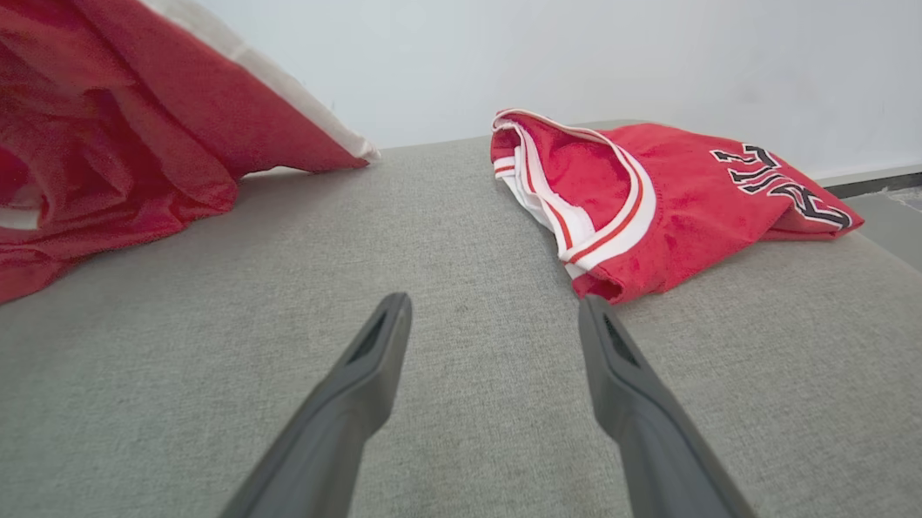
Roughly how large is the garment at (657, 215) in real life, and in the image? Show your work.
Real span: about 21.0 cm
Edges: (517, 201), (841, 235)
Span in pixels = sqrt((841 - 517)^2 + (235 - 201)^2) = 326 px
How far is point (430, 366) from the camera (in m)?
0.197
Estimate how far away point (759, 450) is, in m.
0.164
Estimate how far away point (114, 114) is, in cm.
25.4
